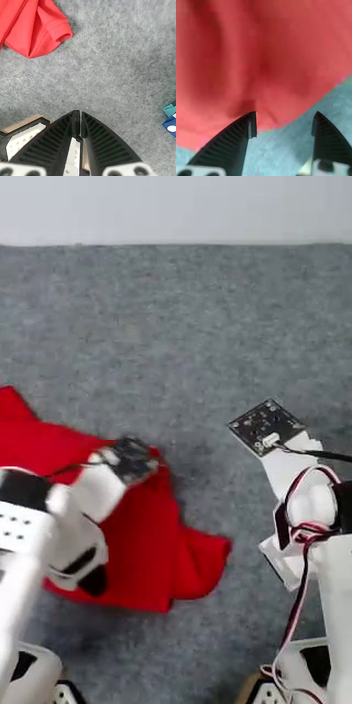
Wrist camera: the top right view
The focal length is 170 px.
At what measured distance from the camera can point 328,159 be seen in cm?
8.2

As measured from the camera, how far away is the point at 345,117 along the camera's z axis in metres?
0.168

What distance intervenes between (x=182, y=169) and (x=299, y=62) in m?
0.117

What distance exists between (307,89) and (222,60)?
80 mm

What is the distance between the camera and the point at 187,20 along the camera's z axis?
12.9 cm

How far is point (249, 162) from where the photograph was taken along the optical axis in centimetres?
19.1

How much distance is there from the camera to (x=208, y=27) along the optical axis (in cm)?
12.8

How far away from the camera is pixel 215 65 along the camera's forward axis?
0.438 feet

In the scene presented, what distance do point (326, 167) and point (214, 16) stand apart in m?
0.126

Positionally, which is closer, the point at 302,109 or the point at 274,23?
the point at 274,23

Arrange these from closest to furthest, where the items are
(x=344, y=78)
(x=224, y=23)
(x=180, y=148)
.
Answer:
1. (x=224, y=23)
2. (x=344, y=78)
3. (x=180, y=148)

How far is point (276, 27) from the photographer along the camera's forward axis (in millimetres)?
138

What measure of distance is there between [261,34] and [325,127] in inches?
3.50

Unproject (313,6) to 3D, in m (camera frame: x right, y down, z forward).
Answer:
(0.039, -0.065, 0.131)

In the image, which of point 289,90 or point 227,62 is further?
point 289,90

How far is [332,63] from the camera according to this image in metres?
0.147

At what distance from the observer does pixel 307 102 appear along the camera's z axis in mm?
162

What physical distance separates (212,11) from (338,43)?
10.6 cm

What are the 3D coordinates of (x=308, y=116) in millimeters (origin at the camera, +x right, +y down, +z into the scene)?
(45, 29, 169)

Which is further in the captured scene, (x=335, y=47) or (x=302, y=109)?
(x=302, y=109)

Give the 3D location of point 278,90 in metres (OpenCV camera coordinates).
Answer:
(0.014, 0.002, 0.157)

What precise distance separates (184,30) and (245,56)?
1.99 inches

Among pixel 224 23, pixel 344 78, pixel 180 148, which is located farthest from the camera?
pixel 180 148
